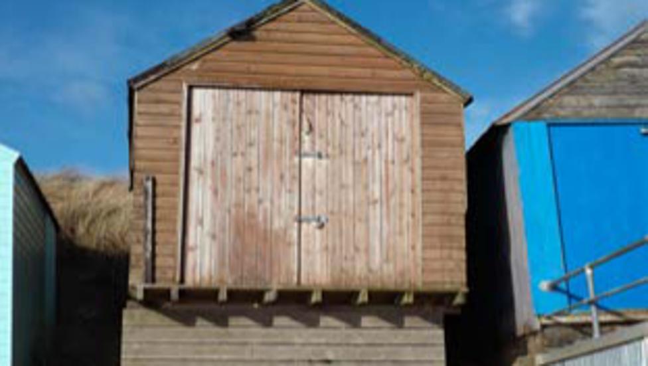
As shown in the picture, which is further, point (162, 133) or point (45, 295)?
point (45, 295)

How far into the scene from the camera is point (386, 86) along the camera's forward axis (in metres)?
15.0

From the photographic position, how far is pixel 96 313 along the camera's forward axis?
22.3 metres

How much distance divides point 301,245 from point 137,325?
253 cm

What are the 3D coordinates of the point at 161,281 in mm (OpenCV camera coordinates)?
(-2229, 1349, 13797)

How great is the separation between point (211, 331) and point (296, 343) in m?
1.19

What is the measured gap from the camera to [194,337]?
13.8 metres

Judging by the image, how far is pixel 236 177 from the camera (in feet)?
47.1

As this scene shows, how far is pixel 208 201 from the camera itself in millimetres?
14211

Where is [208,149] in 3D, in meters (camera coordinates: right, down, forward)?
(-1.66, -0.49, 14.42)

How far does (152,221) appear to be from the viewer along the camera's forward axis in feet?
45.8

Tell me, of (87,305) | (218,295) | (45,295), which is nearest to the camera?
(218,295)

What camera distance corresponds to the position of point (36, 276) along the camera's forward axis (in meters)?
17.5

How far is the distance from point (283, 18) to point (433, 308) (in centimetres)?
480

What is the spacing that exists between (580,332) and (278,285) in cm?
431

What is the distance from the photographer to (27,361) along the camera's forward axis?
51.4 ft

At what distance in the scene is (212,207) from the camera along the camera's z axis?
14195 millimetres

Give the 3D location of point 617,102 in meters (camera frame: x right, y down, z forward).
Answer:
(4.52, -1.24, 15.49)

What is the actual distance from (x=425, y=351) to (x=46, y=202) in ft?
26.8

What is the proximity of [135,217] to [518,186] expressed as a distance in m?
5.66

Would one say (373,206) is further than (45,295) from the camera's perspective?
No

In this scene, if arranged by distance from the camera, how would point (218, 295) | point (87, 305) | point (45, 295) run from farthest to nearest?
point (87, 305)
point (45, 295)
point (218, 295)

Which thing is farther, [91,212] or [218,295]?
[91,212]
